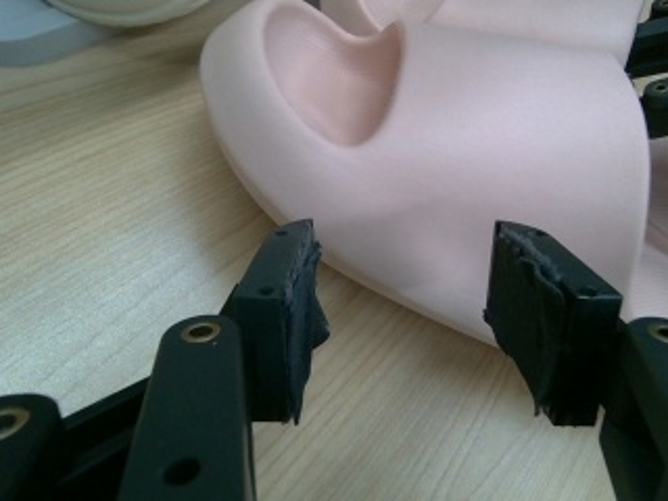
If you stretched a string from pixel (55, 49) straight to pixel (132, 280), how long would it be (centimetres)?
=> ~9.4 cm
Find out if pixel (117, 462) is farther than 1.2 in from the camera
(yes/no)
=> yes
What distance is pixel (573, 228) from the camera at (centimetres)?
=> ~13.1 cm
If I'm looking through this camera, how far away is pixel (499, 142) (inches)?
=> ~5.5 in
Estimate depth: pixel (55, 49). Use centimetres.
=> ~17.2 cm
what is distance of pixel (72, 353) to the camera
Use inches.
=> ~5.5 in
